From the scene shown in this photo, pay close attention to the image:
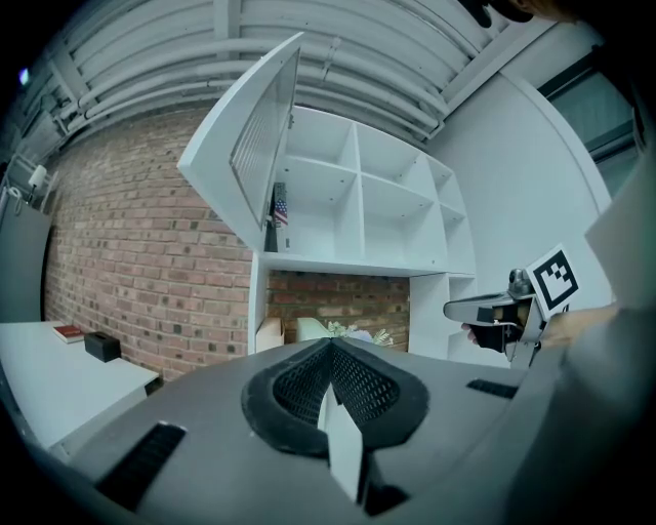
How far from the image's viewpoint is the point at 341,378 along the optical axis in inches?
3.52

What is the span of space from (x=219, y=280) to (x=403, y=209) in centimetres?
90.0

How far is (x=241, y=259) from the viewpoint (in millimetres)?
614

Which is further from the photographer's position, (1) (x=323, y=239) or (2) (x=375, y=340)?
(1) (x=323, y=239)

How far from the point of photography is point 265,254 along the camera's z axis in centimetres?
34.9

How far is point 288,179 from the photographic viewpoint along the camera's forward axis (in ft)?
1.710

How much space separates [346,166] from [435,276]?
0.605 meters

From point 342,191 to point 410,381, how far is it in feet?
2.070

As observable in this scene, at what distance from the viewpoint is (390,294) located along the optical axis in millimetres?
803

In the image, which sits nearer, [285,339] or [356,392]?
[356,392]

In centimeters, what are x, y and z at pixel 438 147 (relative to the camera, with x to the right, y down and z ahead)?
(104.3, -110.3, 111.1)

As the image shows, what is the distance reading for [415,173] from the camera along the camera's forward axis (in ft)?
2.322

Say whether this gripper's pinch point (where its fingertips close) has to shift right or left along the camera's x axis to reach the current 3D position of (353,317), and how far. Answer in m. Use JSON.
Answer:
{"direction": "right", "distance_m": 0.104}

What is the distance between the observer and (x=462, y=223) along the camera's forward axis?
0.701 meters

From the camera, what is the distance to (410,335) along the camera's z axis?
0.704m

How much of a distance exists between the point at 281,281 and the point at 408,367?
2.085 feet

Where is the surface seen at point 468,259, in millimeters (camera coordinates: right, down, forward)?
(742, -8, 665)

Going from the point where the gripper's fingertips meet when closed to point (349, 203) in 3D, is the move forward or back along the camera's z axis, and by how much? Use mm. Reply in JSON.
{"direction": "forward", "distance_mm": 433}

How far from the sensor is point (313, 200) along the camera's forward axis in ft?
2.160

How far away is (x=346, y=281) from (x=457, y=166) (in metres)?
1.338

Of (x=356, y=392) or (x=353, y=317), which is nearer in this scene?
(x=356, y=392)

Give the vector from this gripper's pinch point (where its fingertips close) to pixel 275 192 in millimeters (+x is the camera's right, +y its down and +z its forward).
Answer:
(-180, -272, 341)

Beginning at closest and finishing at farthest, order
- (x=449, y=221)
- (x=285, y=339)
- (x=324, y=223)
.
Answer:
(x=285, y=339), (x=324, y=223), (x=449, y=221)

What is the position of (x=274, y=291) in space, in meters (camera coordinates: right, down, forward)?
(-0.237, 0.130, 0.634)

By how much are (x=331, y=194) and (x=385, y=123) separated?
1242 millimetres

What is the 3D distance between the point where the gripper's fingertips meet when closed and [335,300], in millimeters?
613

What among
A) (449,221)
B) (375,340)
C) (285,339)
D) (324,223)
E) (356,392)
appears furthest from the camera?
(449,221)
